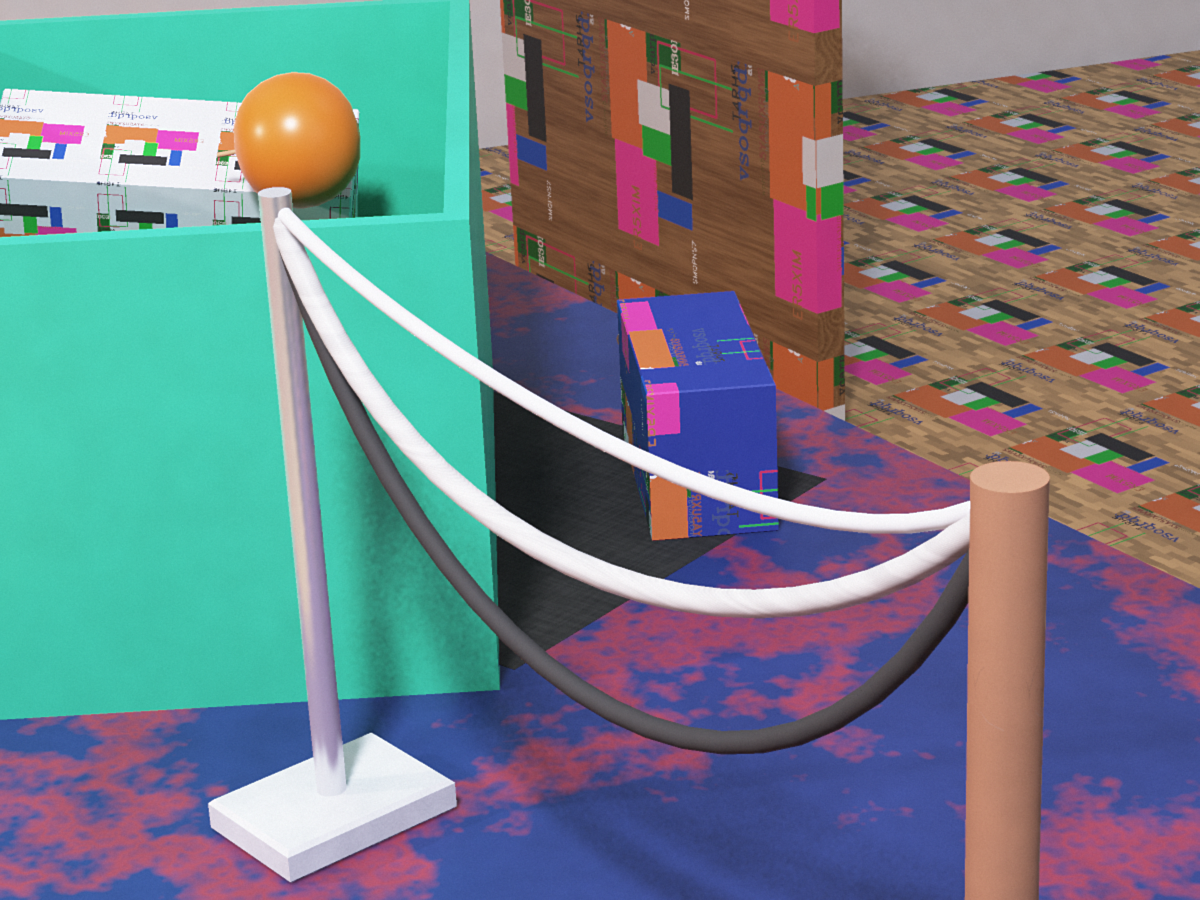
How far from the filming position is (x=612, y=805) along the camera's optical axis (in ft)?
3.541

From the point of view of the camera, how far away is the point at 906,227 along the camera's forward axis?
412.8 cm

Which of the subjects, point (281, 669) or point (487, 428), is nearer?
point (281, 669)

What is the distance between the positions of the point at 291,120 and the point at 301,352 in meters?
0.323

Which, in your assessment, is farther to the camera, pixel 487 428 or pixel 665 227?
pixel 665 227

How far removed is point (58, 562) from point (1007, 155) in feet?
11.426

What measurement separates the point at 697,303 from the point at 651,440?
0.428 ft

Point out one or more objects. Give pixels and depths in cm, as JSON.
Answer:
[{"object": "box", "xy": [697, 409], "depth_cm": 128.6}]

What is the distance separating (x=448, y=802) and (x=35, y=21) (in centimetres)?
58.4

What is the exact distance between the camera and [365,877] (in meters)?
1.037

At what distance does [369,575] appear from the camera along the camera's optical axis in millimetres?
1151

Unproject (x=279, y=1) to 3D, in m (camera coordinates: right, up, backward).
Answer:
(-0.537, 0.751, -4.418)

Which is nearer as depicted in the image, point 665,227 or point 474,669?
point 474,669

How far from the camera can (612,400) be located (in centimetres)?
148.7

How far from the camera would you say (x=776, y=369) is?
3.383 metres

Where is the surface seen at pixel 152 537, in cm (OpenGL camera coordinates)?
(-19.3, -3.8, -113.9)

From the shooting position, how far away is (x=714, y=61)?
10.910 ft

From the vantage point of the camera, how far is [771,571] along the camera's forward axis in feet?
4.182
